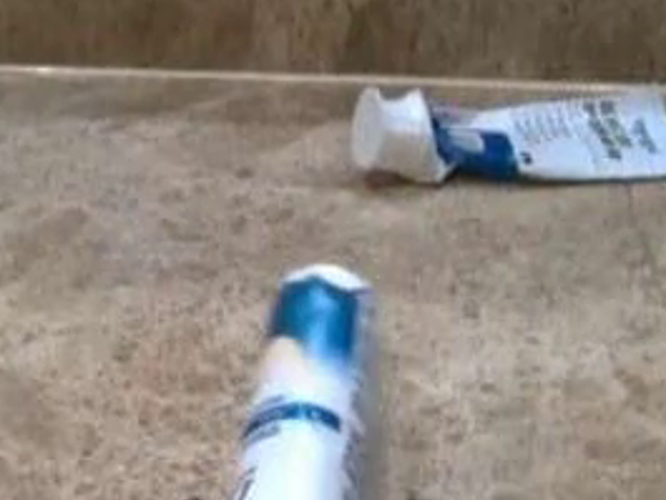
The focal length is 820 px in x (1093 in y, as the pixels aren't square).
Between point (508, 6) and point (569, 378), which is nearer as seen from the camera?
point (569, 378)

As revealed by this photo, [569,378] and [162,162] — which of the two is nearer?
[569,378]

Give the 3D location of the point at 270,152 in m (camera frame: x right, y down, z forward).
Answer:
(-0.034, -0.038, 0.419)

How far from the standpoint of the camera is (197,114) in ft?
1.480

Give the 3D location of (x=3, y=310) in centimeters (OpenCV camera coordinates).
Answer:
(-13.8, 1.9, 32.8)

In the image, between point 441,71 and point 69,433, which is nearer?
point 69,433

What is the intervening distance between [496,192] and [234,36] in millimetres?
176

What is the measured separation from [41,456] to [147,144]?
18.5 centimetres

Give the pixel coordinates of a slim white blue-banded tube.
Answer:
(305, 445)

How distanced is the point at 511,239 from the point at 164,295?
5.84 inches

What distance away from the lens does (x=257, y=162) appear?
0.411 m

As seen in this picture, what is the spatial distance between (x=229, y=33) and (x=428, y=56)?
4.51 inches

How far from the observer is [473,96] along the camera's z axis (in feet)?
1.486

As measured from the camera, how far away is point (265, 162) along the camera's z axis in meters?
0.411

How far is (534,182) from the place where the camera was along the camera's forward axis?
38.8 cm

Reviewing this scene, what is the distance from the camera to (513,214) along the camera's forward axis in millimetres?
370

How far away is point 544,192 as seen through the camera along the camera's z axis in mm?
383

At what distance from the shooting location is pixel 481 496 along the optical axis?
0.256 m
